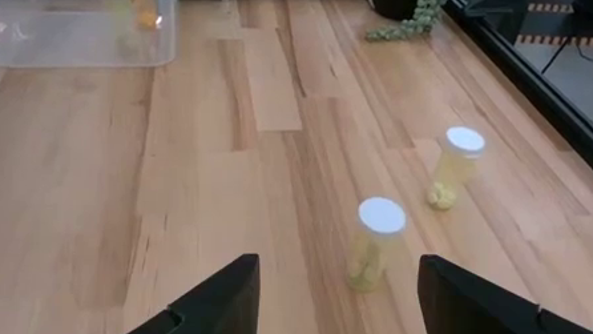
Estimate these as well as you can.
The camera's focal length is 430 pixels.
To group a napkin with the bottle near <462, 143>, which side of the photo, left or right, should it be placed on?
right
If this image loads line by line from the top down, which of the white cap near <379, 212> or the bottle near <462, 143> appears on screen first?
the bottle
